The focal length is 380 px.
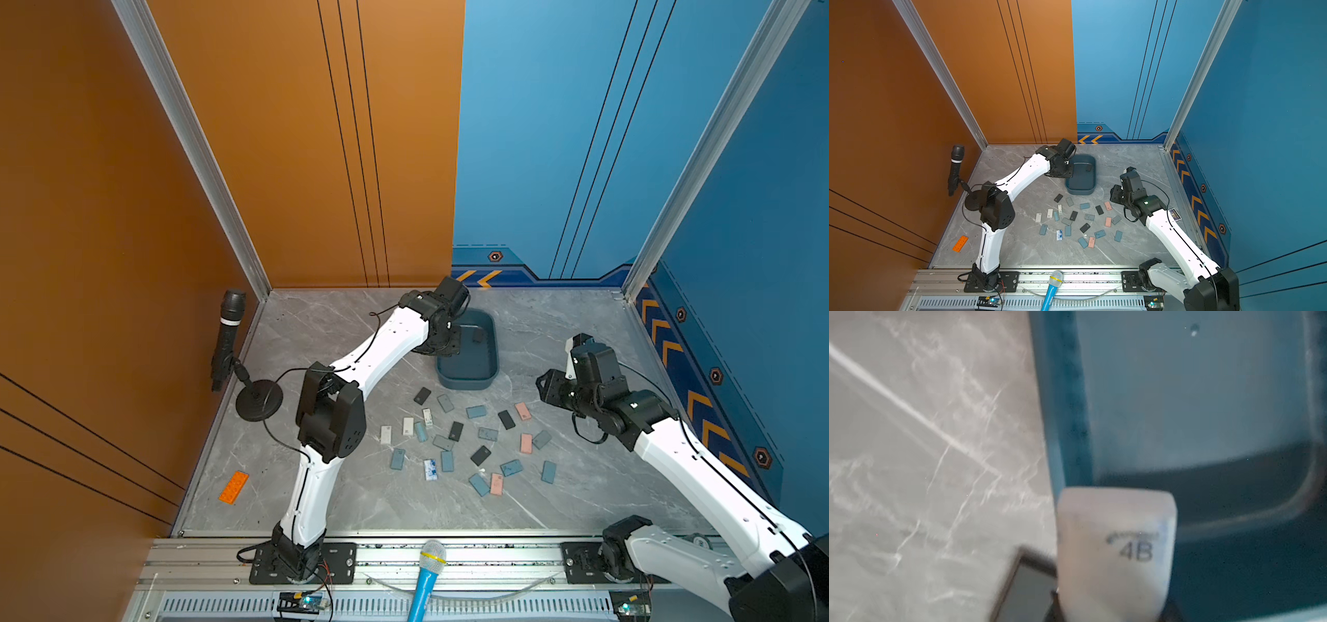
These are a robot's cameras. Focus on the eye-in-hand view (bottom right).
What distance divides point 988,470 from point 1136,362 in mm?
98

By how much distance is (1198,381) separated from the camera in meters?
0.204

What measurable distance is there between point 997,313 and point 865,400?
0.267ft

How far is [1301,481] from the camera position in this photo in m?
0.214

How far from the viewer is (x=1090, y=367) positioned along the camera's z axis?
0.203 metres

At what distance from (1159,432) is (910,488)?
0.138 meters

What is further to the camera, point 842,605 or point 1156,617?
point 842,605

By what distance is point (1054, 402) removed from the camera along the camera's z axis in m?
0.147

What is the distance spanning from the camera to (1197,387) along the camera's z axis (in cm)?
20.5

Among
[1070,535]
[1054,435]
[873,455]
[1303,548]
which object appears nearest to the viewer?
[1070,535]

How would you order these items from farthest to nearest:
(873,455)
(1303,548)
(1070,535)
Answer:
1. (873,455)
2. (1303,548)
3. (1070,535)

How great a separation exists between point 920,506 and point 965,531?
0.027 metres

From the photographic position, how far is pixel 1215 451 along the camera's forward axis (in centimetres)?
21.3

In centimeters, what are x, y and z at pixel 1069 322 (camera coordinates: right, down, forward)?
(-0.4, -7.2, 19.6)

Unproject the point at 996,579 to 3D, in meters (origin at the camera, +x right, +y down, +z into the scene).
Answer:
(-0.044, 0.057, 0.235)

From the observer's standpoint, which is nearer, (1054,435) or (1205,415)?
(1054,435)

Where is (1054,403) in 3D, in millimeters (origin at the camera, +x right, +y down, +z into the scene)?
(-8, -23, 147)

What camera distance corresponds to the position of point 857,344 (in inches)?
8.12

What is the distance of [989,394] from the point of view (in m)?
0.211

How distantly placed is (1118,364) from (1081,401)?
0.090 ft

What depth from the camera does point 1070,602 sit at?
0.294ft

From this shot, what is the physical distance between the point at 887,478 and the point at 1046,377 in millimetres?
124

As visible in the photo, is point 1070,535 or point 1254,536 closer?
point 1070,535
